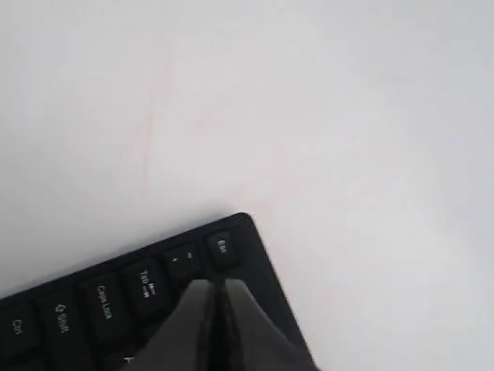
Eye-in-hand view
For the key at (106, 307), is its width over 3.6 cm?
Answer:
Nope
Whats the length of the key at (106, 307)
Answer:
2.8 cm
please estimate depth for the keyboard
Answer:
19.9 cm
